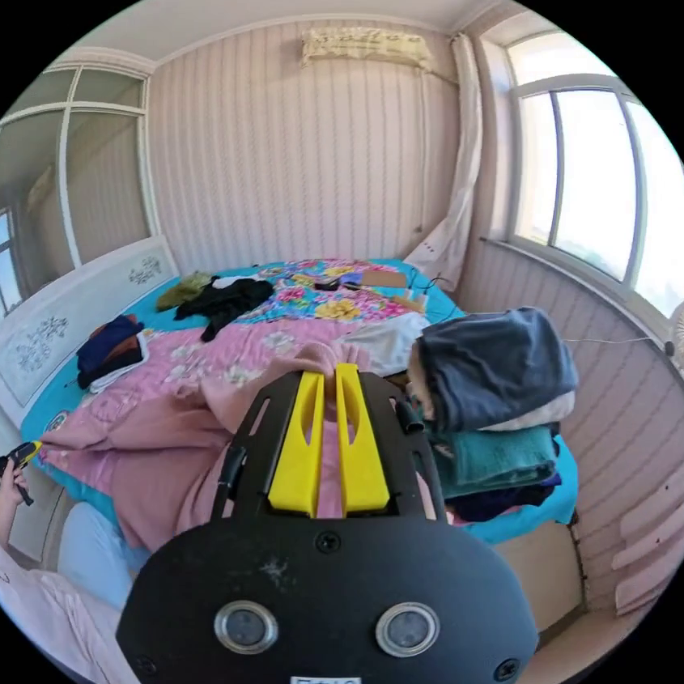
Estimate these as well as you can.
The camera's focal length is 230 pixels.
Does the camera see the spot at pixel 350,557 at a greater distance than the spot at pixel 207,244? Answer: no
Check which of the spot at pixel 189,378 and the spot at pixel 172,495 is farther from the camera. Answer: the spot at pixel 189,378
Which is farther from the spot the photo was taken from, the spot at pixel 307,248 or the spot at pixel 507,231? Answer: the spot at pixel 307,248
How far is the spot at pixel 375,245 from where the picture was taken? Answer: 1.71 m
